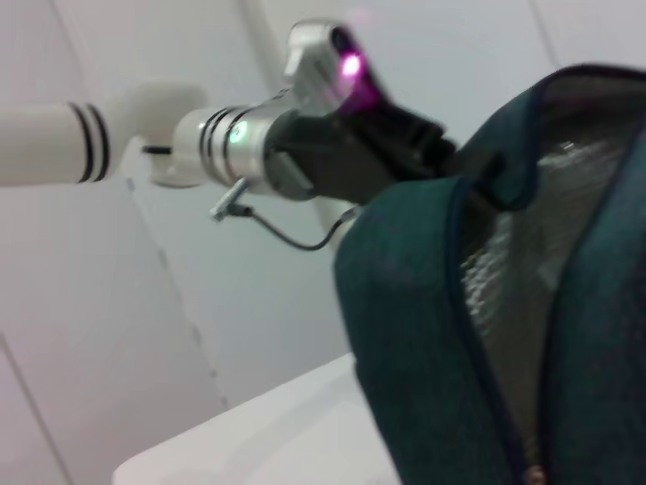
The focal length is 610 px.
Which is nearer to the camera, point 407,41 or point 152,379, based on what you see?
point 407,41

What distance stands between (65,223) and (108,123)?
713 millimetres

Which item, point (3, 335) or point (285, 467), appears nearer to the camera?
point (285, 467)

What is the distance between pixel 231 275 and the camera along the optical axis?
45.50 inches

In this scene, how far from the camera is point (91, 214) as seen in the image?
1.105m

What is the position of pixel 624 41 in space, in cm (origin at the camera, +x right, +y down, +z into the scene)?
(25.0, -17.2, 52.5)

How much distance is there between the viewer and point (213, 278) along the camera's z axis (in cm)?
114.8

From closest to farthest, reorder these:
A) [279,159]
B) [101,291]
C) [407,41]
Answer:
[279,159] → [407,41] → [101,291]

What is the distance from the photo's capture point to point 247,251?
116.4 cm

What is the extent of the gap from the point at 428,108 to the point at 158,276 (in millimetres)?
596

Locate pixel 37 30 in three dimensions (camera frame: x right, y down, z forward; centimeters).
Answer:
(-54.2, -39.6, 114.5)

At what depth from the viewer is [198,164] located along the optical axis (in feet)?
1.435

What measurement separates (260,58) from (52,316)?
0.619 meters

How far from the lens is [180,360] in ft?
3.708

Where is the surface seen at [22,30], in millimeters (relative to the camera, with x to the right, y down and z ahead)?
(-568, -395, 1139)

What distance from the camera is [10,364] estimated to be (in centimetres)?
107.3

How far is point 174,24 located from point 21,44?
0.278 metres

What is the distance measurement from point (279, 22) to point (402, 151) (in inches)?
34.62

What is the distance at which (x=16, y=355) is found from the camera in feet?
3.529

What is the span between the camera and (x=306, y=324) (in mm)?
1187

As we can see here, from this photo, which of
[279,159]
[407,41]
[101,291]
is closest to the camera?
[279,159]

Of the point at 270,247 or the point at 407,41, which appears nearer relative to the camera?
the point at 407,41

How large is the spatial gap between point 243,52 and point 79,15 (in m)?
0.310
